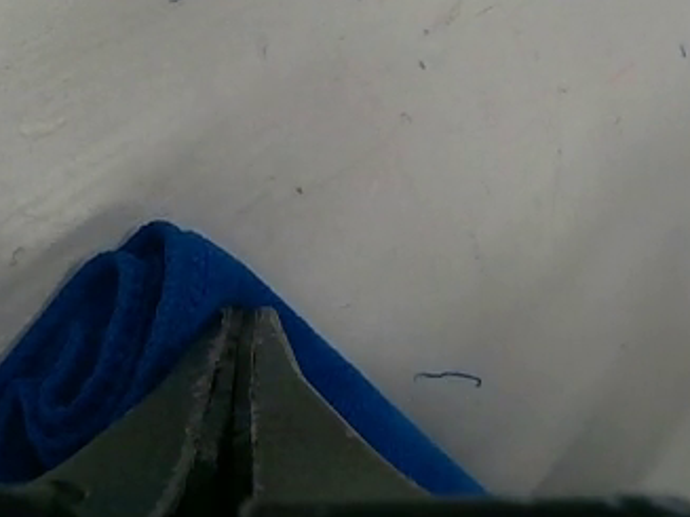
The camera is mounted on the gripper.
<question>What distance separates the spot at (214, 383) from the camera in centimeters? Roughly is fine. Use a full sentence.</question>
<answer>The distance between the lens and the spot at (214, 383) is 11 cm.</answer>
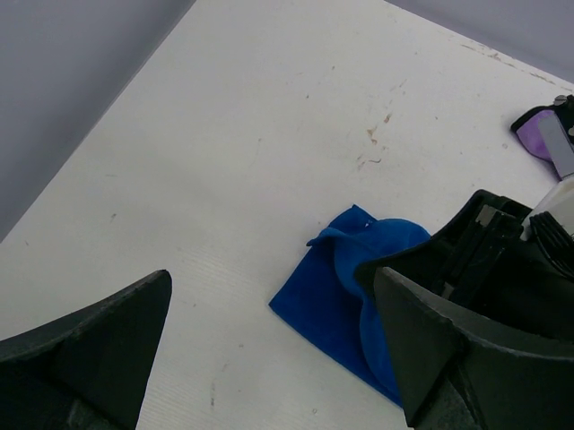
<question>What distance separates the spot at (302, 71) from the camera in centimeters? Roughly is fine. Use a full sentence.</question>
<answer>The distance between the lens and the spot at (302, 71) is 46 cm.</answer>
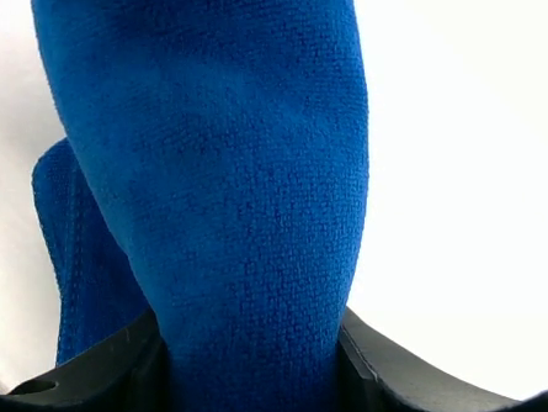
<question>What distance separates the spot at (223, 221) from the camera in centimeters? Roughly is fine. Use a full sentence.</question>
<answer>The distance between the lens and the spot at (223, 221) is 9 cm.</answer>
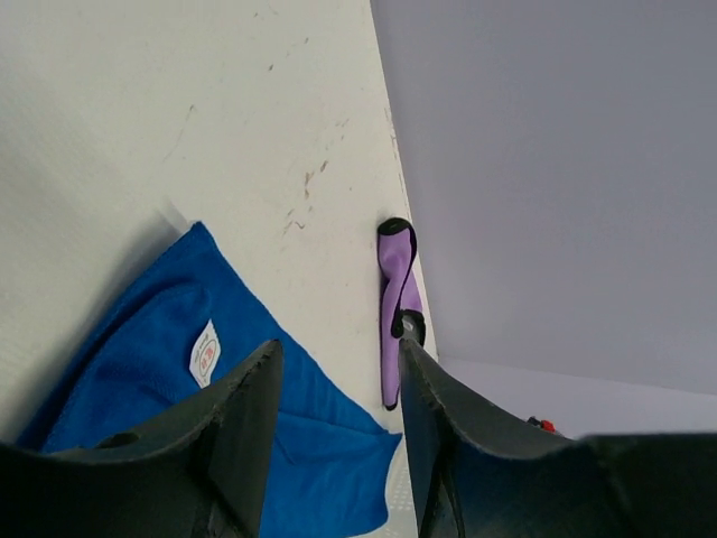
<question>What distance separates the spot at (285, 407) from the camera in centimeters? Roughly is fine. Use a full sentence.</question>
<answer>The distance between the lens and the spot at (285, 407) is 36 cm.</answer>
